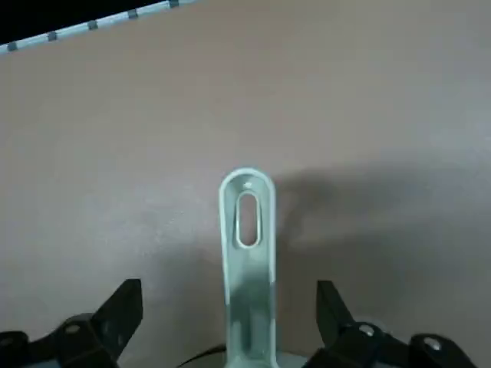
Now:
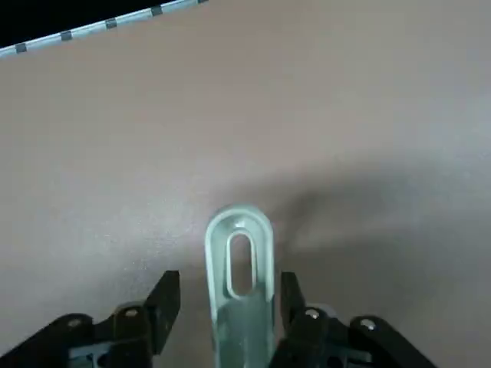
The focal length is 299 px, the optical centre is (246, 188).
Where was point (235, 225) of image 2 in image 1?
[243, 186]
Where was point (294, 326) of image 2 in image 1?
on the gripper
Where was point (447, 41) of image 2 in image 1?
[438, 32]
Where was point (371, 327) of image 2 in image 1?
on the gripper
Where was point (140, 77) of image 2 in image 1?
[159, 63]
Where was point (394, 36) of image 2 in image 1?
[390, 28]
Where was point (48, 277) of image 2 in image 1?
[77, 239]
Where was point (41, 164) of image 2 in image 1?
[70, 140]
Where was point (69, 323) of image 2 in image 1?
on the gripper
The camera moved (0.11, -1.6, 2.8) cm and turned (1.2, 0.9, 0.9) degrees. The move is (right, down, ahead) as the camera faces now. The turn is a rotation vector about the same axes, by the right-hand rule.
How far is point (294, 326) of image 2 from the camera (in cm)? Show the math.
Same point in image 1: it moves with the camera, so can't triangulate
Depth by eye ≈ 9.7 cm
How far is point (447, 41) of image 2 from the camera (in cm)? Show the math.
Same point in image 1: (438, 32)
Lens distortion: small
With the camera's turn undone = (438, 32) rotated by (-1.2, -0.9, -0.9) degrees = (427, 38)
Shift in x = 427 − 447 = -20 px
Pixels from centre = 427 − 246 = 181 px
Depth = (focal length × move right − pixels from centre × move ahead) / shift = (299 × 0.11 − 181 × 2.8) / (-20) = (32.89 − 506.8) / (-20) = -473.91 / (-20) = 23.7 cm
